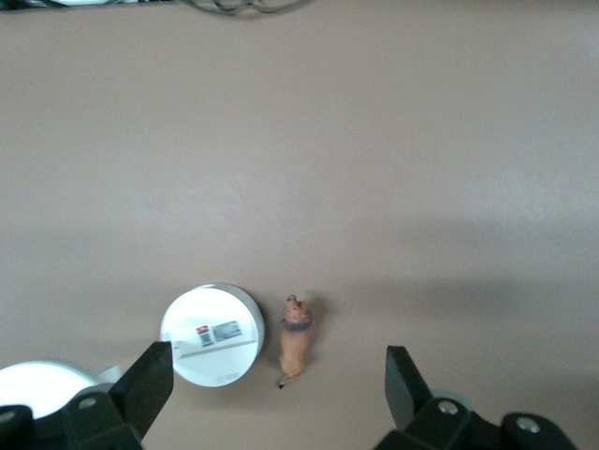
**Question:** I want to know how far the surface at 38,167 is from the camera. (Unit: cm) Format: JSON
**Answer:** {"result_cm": 47.5}

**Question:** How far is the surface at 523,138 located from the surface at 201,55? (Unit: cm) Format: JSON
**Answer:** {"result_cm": 39.8}

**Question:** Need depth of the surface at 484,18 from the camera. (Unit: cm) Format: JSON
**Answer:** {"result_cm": 41.5}

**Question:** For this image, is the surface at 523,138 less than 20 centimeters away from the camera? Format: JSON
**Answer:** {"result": false}

